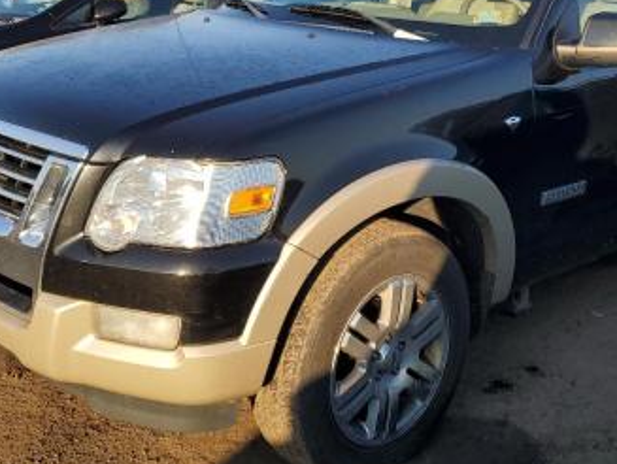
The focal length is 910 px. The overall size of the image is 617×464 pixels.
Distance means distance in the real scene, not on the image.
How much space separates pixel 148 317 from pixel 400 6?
5.94 feet

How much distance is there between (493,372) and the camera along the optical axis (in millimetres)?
3834

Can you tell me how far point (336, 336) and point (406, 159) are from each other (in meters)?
0.58

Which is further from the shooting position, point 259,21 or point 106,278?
point 259,21

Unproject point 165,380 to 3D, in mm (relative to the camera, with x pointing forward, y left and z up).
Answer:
(2561, 389, -400)

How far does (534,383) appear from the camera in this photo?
375 cm

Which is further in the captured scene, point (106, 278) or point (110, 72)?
point (110, 72)

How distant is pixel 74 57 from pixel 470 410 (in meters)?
1.97

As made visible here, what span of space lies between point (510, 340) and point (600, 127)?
1.10 m

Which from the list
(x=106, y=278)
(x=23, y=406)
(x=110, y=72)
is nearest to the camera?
(x=106, y=278)

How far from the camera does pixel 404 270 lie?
2.92 meters

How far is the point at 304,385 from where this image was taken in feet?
9.08

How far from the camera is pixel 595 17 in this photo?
3.23 metres

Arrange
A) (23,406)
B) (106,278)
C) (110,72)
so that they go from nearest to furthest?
1. (106,278)
2. (110,72)
3. (23,406)

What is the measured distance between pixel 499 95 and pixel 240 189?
1.11 m

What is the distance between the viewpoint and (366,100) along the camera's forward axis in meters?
2.81

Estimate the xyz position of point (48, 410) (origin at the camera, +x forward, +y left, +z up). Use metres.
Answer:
(3.53, 0.97, -0.66)

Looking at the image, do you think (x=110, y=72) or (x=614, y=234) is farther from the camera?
(x=614, y=234)

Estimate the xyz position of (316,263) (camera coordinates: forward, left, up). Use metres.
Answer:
(2.66, -0.02, -0.09)

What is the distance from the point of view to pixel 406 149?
2.85 m

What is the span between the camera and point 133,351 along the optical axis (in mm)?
2585

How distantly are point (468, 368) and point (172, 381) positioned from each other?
5.50ft

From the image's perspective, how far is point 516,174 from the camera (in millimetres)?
3244
